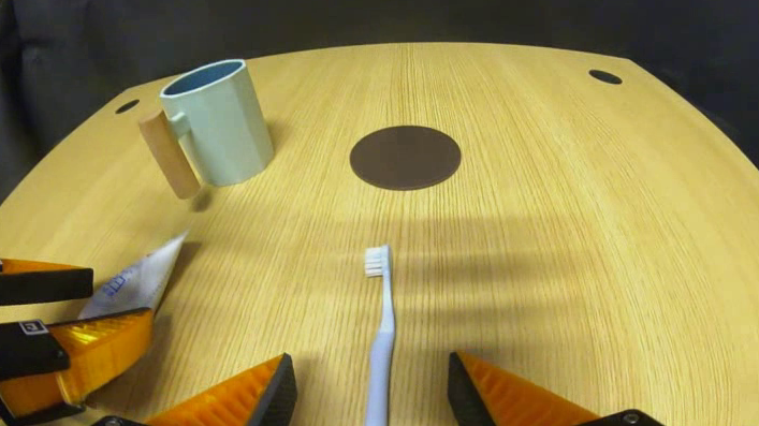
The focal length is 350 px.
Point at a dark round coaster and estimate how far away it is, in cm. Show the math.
Pixel: (403, 158)
Endpoints: (350, 158), (460, 158)
Span in pixels = 460 - 350 = 110 px
Physical span ~ 8.7 cm
Distance = focal length * physical span / span in pixels = 350 * 8.7 / 110 = 27.7 cm
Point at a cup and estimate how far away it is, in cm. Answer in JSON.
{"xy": [207, 128], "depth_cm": 23.7}
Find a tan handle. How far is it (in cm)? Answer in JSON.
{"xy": [160, 138], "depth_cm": 19.8}
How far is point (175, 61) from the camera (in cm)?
59.1
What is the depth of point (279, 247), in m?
0.225
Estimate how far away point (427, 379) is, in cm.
15.3
